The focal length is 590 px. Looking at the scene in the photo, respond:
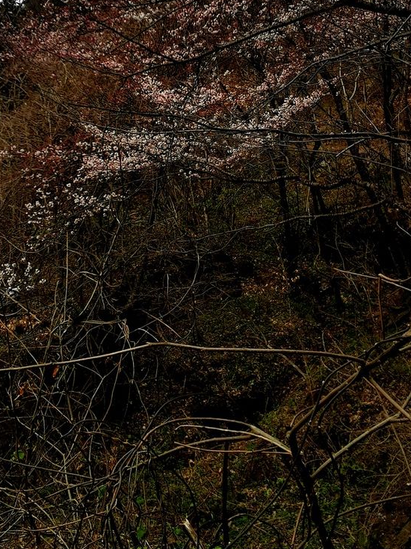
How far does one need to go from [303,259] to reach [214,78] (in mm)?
3143

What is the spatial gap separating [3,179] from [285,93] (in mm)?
5519

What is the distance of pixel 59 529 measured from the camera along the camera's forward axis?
2.43 meters

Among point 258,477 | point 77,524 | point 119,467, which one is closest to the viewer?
point 119,467

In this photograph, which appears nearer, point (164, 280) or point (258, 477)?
point (258, 477)

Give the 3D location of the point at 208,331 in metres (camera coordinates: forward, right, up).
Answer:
(8.75, 0.03, -0.82)

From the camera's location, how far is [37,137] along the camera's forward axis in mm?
11204

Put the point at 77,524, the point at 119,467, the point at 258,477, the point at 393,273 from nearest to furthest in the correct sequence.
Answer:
the point at 119,467
the point at 77,524
the point at 258,477
the point at 393,273

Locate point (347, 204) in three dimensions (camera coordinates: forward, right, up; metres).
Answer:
(8.90, 2.10, 1.05)

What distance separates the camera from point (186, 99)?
7710 millimetres

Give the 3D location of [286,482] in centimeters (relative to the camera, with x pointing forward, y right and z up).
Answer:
(149, 20, -50)

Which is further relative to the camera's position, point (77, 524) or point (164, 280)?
point (164, 280)

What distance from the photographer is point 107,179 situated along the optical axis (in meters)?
9.87

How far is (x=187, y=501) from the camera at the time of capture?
22.3 ft

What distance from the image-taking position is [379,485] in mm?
5856

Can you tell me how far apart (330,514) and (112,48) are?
7570 mm

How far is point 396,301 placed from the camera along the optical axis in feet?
26.2

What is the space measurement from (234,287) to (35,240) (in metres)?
3.15

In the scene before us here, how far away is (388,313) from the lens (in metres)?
7.76

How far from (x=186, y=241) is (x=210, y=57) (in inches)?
101

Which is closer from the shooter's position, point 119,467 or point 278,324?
point 119,467

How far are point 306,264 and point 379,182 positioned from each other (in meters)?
2.47

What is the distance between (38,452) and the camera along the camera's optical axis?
266 cm
